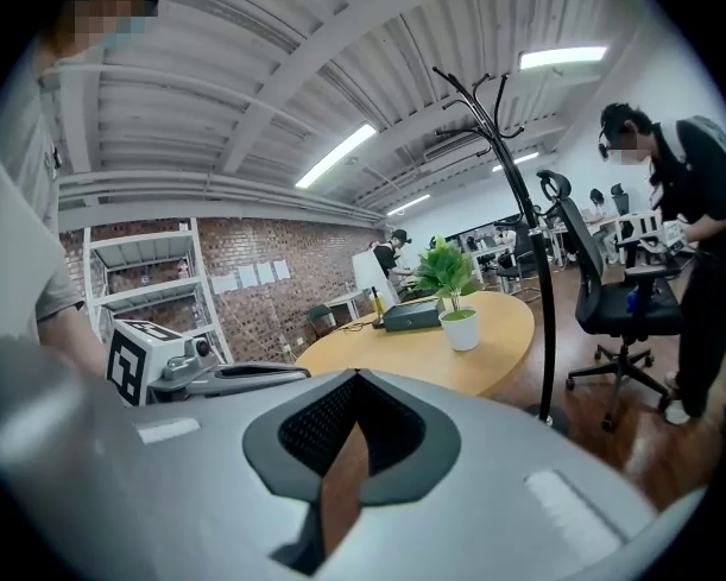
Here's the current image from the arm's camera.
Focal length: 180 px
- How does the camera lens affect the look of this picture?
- The wide-angle lens bends the scene and leaves the corners dark.
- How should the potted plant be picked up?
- Grip the pot gently, not the leaves
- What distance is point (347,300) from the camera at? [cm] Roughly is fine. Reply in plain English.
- The depth is 287 cm.
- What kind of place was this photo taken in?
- An indoor office or workshop space
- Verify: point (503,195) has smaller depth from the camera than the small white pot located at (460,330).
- no
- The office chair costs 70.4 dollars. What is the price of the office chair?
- The office chair costs 70.4 dollars.
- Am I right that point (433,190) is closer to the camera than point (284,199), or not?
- no
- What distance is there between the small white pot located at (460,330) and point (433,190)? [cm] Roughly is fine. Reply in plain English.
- Straight line: 526 cm.
